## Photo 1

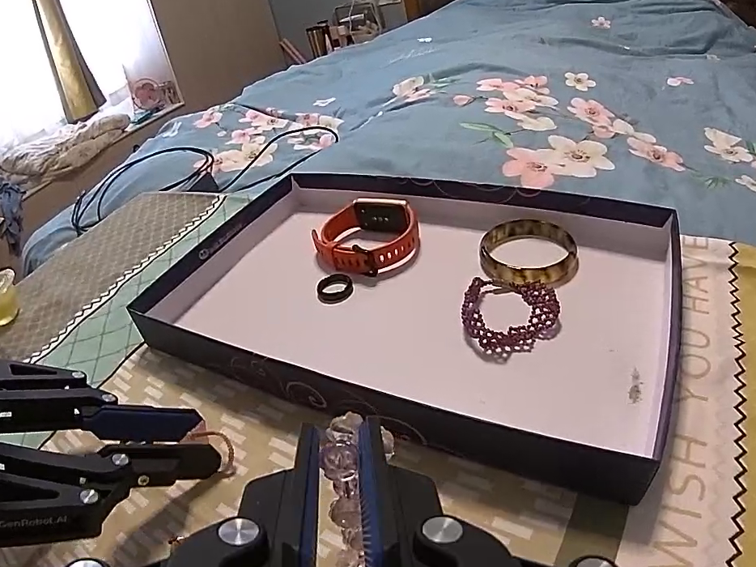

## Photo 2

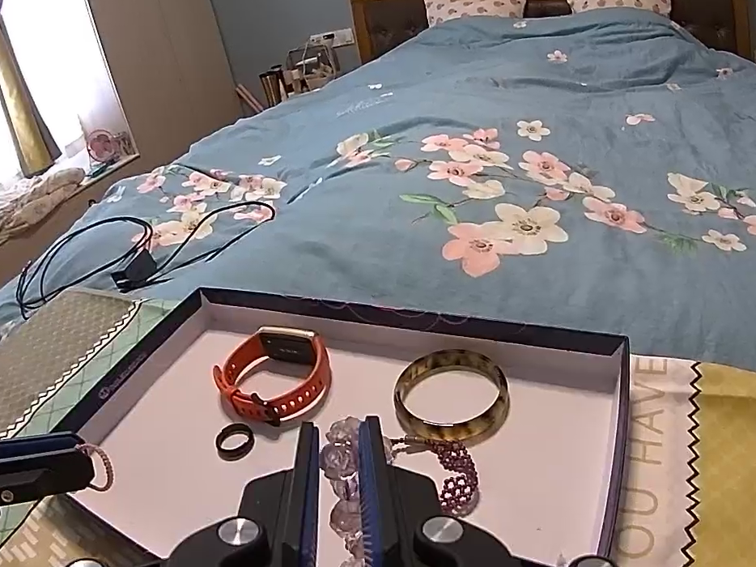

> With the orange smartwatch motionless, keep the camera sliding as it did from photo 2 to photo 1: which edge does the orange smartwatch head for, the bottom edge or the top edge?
The top edge.
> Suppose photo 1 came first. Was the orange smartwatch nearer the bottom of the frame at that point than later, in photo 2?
No.
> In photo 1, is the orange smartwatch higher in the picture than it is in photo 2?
Yes.
